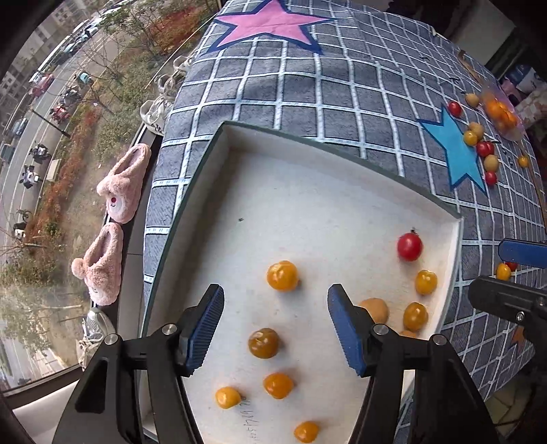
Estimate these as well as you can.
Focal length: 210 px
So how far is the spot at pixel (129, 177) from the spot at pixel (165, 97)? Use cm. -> Just about 27.1 cm.
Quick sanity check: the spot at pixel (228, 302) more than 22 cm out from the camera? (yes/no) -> no
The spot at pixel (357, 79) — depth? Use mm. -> Around 180 mm.
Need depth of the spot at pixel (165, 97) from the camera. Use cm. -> 48.1 cm.
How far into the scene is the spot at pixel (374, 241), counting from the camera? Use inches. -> Roughly 6.1 in from the viewpoint.
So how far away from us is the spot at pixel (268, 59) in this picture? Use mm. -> About 187 mm.
